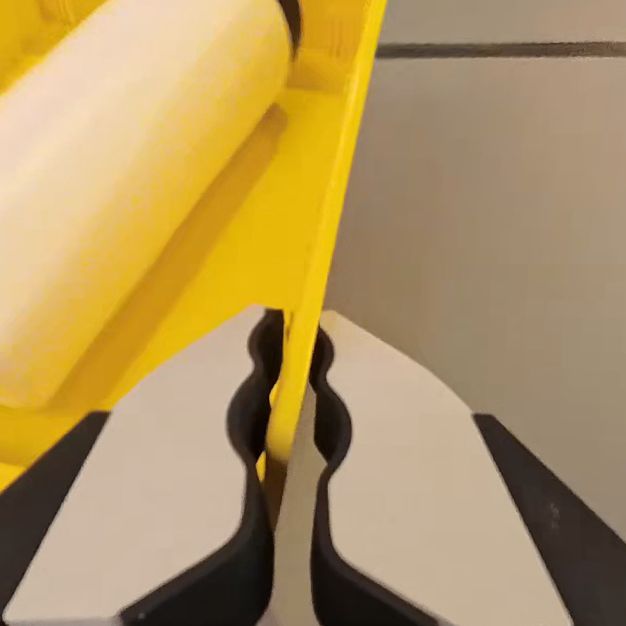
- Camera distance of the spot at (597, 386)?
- 26.6cm
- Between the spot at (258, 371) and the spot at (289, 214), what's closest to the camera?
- the spot at (258, 371)
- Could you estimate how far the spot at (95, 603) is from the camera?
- 6.1cm
